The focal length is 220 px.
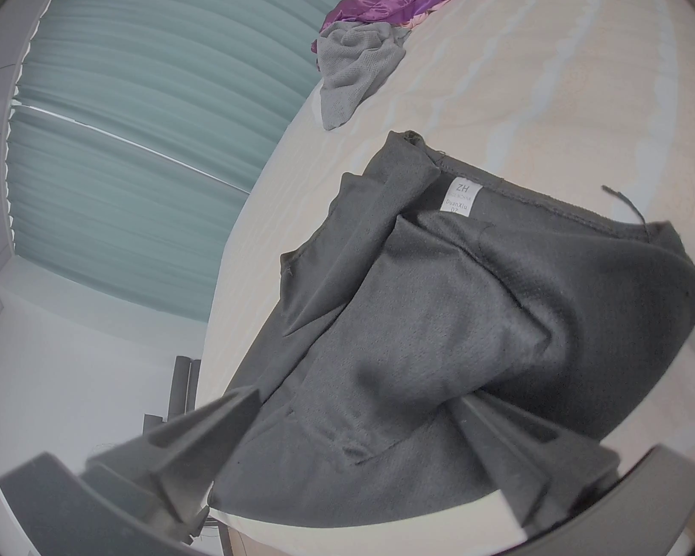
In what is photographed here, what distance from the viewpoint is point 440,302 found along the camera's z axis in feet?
0.32

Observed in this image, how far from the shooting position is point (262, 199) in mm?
682

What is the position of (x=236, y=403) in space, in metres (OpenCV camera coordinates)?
(-0.043, 0.048, 0.072)

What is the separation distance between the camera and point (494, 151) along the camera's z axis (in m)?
0.10

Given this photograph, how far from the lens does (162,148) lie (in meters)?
1.10

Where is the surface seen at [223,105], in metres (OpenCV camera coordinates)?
(-0.782, -1.092, 1.063)

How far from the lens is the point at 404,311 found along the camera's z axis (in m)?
0.11

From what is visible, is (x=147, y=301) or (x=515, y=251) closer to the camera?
(x=515, y=251)

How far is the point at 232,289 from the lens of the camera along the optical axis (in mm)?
609

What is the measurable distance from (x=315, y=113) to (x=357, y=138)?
208 mm

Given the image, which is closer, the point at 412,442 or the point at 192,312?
the point at 412,442

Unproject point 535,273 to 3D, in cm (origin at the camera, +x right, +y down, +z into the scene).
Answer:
(7.0, -0.2, 6.8)

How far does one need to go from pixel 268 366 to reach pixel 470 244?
222mm

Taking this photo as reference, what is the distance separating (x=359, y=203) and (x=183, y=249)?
82.34 inches

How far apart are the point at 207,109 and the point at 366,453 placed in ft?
5.73

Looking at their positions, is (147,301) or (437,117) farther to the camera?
(147,301)

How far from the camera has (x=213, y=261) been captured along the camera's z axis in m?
1.85

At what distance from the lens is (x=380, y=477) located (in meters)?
0.09

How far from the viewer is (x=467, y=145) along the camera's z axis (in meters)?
0.12

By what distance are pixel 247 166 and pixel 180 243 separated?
0.92 meters

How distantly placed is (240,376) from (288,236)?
22.6cm

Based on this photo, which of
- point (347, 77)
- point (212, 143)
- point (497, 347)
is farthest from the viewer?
point (212, 143)

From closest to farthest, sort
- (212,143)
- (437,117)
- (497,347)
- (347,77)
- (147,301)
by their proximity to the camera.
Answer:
(497,347) < (437,117) < (347,77) < (212,143) < (147,301)
